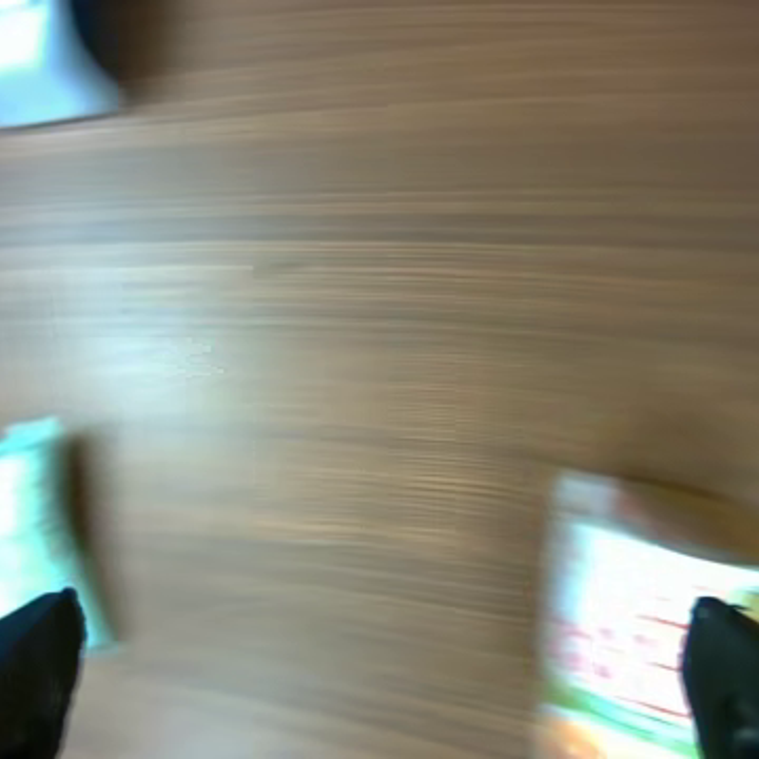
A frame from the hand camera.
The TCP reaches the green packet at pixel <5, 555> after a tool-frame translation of 19.5cm to the left, 15.7cm down and 20.6cm forward.
